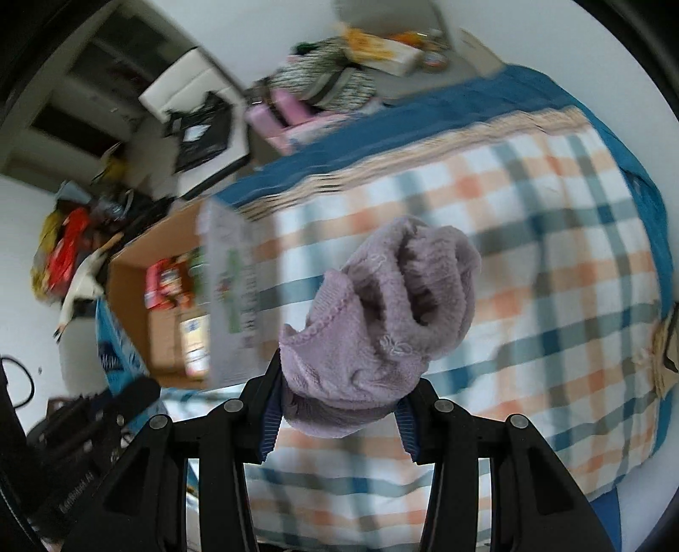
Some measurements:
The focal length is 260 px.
(1) How much deeper does the spot at pixel (547,404) sit in the image than the spot at pixel (196,428)?
Options: 7.1 cm | 15.4 cm
Solution: 15.4 cm
(2) Under 5.3 cm from the camera, the bunched lilac fleece sock at (382,306)?
Options: Yes | No
Solution: No
(3) how far the bunched lilac fleece sock at (382,306) from the spot at pixel (196,428)
Options: 7.0 cm | 4.4 cm | 2.8 cm
Solution: 7.0 cm
(4) Give the depth of the spot at pixel (183,281) relative to the camera.
Options: 39.8 cm | 22.8 cm | 13.0 cm
Solution: 39.8 cm
(5) How far do you reckon the spot at pixel (547,404) is from the spot at pixel (183,281)?
Options: 232.7 cm | 57.1 cm | 469.6 cm | 115.3 cm
Solution: 57.1 cm
(6) Where along the depth axis is the spot at pixel (396,389), counting from the camera?
Options: 7.8 cm | 29.5 cm | 15.1 cm
Solution: 7.8 cm
(7) If you measured straight from the spot at pixel (379,326) to the spot at pixel (396,389) with a ruler, what would you get?
Options: 2.2 cm | 3.8 cm
Solution: 2.2 cm
